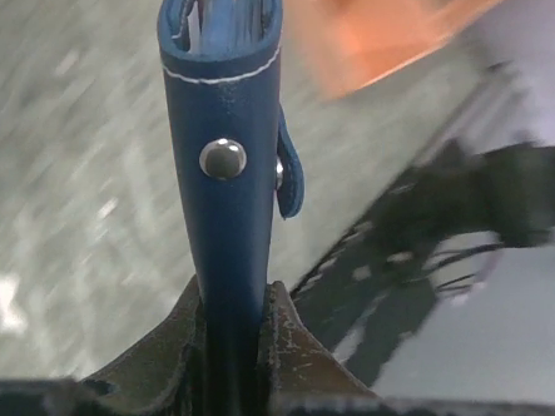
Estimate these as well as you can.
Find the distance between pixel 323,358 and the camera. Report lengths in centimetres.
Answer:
8.9 cm.
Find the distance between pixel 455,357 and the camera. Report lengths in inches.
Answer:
21.9 in.
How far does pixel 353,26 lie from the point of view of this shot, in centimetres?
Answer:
50.3 cm.
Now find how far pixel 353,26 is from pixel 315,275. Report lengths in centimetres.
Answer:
23.2 cm.
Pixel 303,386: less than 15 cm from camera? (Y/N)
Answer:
Y.
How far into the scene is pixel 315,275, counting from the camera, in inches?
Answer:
17.8 in.
